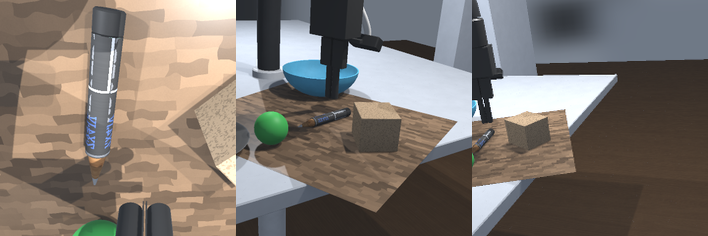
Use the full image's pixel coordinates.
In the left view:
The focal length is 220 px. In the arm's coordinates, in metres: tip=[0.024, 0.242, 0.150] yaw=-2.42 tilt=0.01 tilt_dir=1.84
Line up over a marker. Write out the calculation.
Marker: pixel (103, 83)
Going straight down, the gripper lands at: (146, 136)
Gap right in the picture ≈ -0.027 m
Gap up in the picture ≈ 0.049 m
Picture right, in the arm's axes = (cos(yaw), sin(yaw)) = (cos(-2.42), sin(-2.42)) = (-0.751, -0.661)
Picture up, in the arm's axes = (-sin(yaw), cos(yaw)) = (0.661, -0.751)
Move = gap right * picture right + gap up * picture up = -0.027 * (-0.751, -0.661) + 0.049 * (0.661, -0.751) = (0.053, -0.019) m
Target = tip + move = (0.024, 0.242) + (0.053, -0.019) = (0.077, 0.223) m
Length of the move = sqrt(0.053^2 + (-0.019)^2) = 0.056 m
Lined up to begin with (within 0.02 m)? 0.056 >= 0.02, so no
